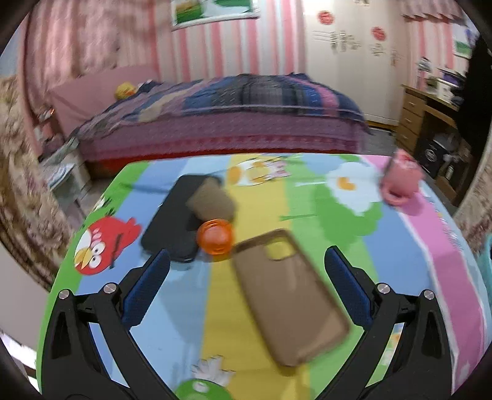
Question: Does moving the black phone to the image centre require increasing its x-coordinate?
Answer: yes

Question: If the black phone were pushed directly toward the centre of the photo, which way would it move in the image, left or right?
Answer: right

